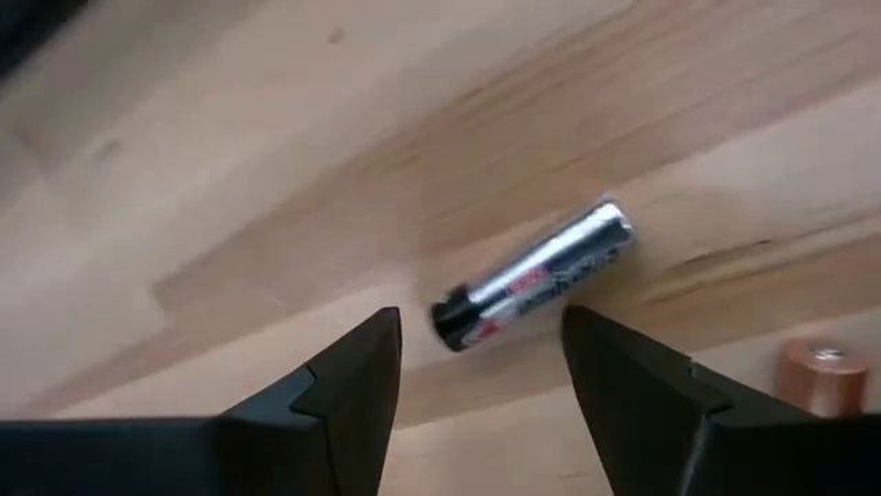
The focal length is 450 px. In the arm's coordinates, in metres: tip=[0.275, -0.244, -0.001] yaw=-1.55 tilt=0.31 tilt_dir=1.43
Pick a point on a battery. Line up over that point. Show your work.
Battery: pixel (485, 305)
Going straight down, the gripper lands at: (493, 324)
Offset right in the picture ~ -0.001 m
Offset up in the picture ~ 0.007 m
Picture right, in the arm's axes = (cos(yaw), sin(yaw)) = (cos(-1.55), sin(-1.55)) = (0.021, -1.000)
Picture up, in the arm's axes = (-sin(yaw), cos(yaw)) = (1.000, 0.021)
Move = offset right * picture right + offset up * picture up = -0.001 * (0.021, -1.000) + 0.007 * (1.000, 0.021) = (0.007, 0.001) m
New position = tip + move = (0.275, -0.244) + (0.007, 0.001) = (0.282, -0.243) m
Distance to move = sqrt(0.007**2 + 0.001**2) = 0.007 m
Already lined up (within 0.02 m)? 0.007 < 0.02, so yes
